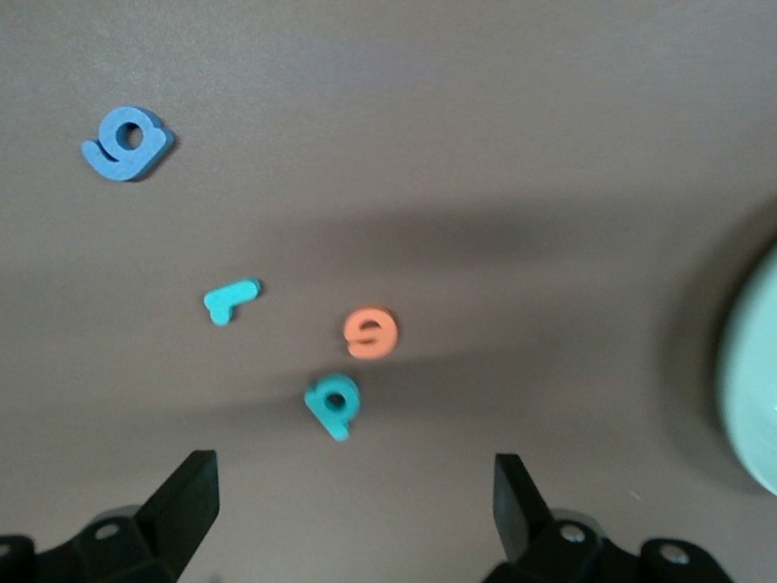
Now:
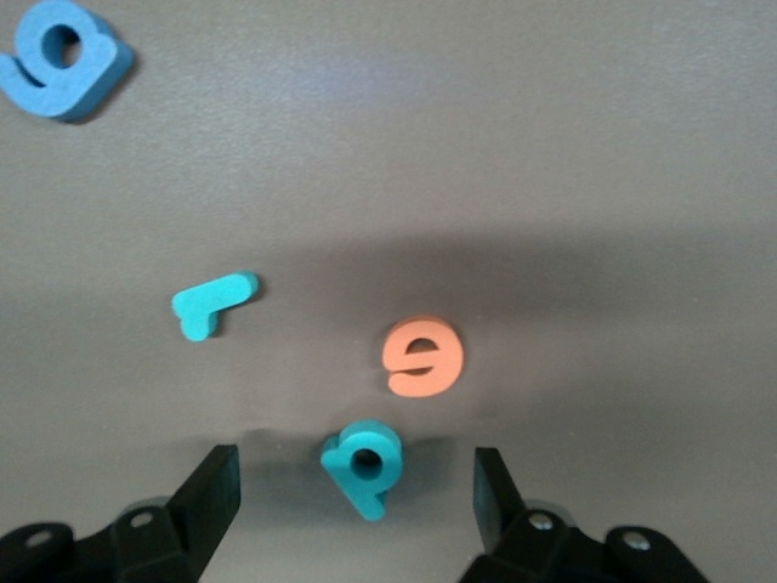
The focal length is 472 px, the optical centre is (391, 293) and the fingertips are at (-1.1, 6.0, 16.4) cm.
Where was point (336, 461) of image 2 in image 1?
[314, 401]
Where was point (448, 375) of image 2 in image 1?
[387, 345]
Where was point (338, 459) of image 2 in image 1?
[315, 399]
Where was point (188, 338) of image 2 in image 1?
[214, 323]
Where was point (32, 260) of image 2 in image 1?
[106, 275]
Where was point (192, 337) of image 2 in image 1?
[217, 322]
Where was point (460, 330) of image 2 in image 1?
[395, 314]
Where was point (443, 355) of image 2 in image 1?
[384, 331]
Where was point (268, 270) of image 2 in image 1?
[267, 276]
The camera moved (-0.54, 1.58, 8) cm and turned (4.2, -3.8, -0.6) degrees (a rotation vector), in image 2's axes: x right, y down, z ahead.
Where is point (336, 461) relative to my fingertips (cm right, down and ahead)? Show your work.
Same point in image 1: (314, 401)
Lens distortion: small
With the camera's turn undone = (314, 401) rotated by (-4.2, 3.8, 0.6) degrees = (343, 436)
Disparity in y = 436 - 461 = -25 px
Pixels from centre = 436 - 293 = 143 px
Depth = (focal length · move down - pixels from centre · move ahead) / disparity = (472 · 1.58 - 143 · 8) / (-25) = (745.76 - 1144) / (-25) = -398.24 / (-25) = 15.9 cm
Right of the camera = (x - centre x) · depth / focal length = (336 - 391) · 15.9 / 472 = -1.9 cm
Down from the camera = (y - centre y) · depth / focal length = (461 - 293) · 15.9 / 472 = 5.7 cm
From the fingertips = (right, down, depth) - fingertips = (-1.9, 5.7, 15.9) - (-1.1, 6.0, 16.4) = (-0.8, -0.3, -0.5) cm
Is that point where the fingertips would close? yes
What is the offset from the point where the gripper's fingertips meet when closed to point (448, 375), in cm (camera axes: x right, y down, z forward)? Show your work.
Same point in image 1: (387, 345)
Lens distortion: small
With the camera's turn undone = (387, 345) rotated by (-4.2, 3.8, 0.6) degrees = (418, 381)
Disparity in x = 418 - 448 = -30 px
Pixels from centre = 418 - 391 = 27 px
Depth = (focal length · move right - pixels from centre · move ahead) / disparity = (472 · (-0.54) - 27 · 8) / (-30) = (-254.88 - 216) / (-30) = -470.88 / (-30) = 15.7 cm
Right of the camera = (x - centre x) · depth / focal length = (448 - 391) · 15.7 / 472 = 1.9 cm
Down from the camera = (y - centre y) · depth / focal length = (375 - 293) · 15.7 / 472 = 2.7 cm
From the fingertips = (right, down, depth) - fingertips = (1.9, 2.7, 15.7) - (-1.1, 6.0, 16.4) = (3.0, -3.3, -0.7) cm
Is that point where the fingertips would close? no
